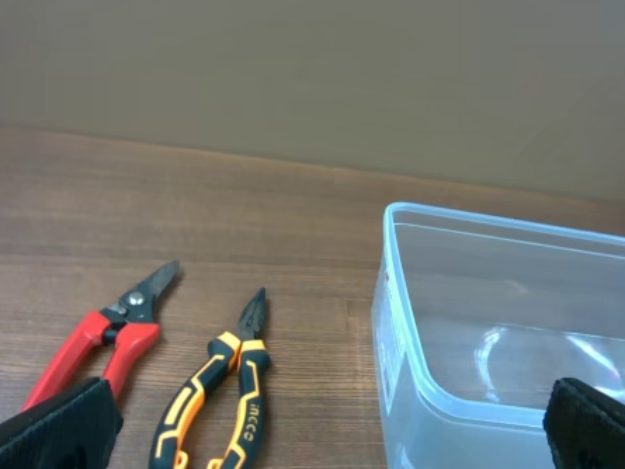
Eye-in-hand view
more distant of the spot at [232, 23] / the spot at [589, 381]: the spot at [232, 23]
depth reading for the spot at [357, 216]: 52.0 centimeters
measured depth of the spot at [458, 16]: 52.8 centimeters
depth to the spot at [187, 98]: 57.2 centimeters
camera proximity the spot at [194, 38] vs the spot at [252, 346]: the spot at [252, 346]
